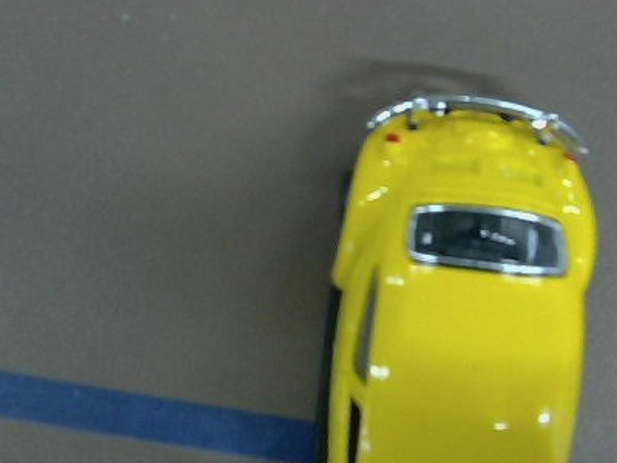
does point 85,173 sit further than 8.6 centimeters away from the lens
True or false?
true
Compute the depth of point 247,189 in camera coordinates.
15.2 centimeters
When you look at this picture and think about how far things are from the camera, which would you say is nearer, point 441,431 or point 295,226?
point 441,431
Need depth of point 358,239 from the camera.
12.4 centimeters
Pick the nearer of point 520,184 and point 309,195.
point 520,184
